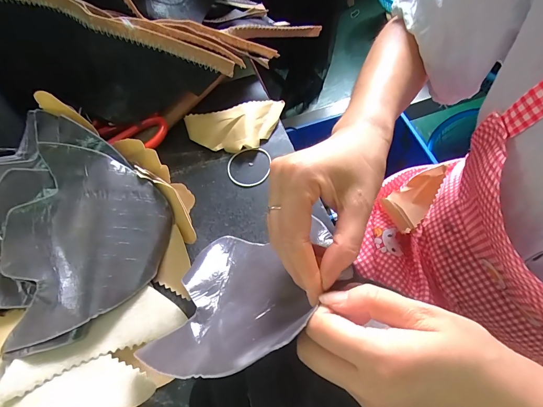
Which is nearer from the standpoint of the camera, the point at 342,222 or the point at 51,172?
the point at 342,222

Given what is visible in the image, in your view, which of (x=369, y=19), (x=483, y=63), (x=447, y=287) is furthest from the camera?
(x=369, y=19)

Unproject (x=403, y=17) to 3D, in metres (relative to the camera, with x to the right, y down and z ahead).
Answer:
(0.139, -0.196, 0.333)

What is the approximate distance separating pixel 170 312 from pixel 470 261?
308 mm

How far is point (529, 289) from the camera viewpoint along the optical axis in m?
0.222

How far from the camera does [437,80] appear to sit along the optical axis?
1.069ft

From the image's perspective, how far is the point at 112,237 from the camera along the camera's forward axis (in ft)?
0.979

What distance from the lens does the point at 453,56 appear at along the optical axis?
0.959ft

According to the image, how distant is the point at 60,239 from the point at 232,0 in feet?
1.453

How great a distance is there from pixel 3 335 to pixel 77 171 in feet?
0.532

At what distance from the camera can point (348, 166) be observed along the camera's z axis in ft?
0.681

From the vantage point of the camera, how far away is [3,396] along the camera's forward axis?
251 mm

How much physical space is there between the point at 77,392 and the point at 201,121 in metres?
0.306

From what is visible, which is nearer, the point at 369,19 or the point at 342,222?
the point at 342,222

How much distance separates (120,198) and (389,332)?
0.268 metres

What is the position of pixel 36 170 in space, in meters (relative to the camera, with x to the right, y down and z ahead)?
(-0.243, -0.034, 0.326)

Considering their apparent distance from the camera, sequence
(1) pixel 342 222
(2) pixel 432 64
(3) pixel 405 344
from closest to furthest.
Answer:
(3) pixel 405 344 → (1) pixel 342 222 → (2) pixel 432 64

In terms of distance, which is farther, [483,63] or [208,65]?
[208,65]

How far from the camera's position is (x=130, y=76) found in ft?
1.228

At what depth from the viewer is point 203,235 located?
34.4 centimetres

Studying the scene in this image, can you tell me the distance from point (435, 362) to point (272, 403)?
10.7 centimetres

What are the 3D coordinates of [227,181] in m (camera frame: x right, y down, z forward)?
(-0.052, -0.026, 0.374)

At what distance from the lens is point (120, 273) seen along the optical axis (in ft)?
0.959
